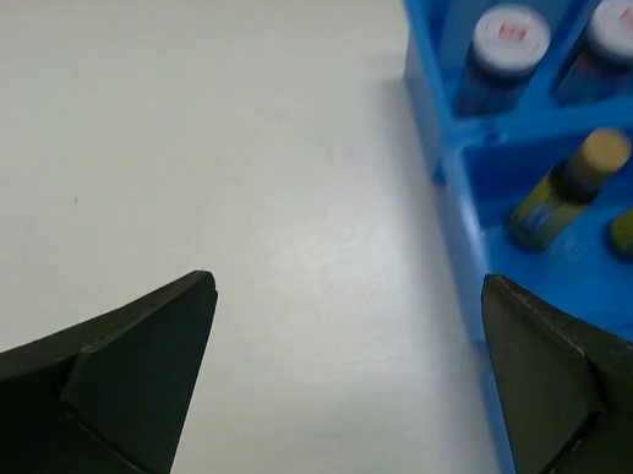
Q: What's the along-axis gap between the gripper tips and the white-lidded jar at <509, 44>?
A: About 11 in
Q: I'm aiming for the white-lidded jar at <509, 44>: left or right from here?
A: Right
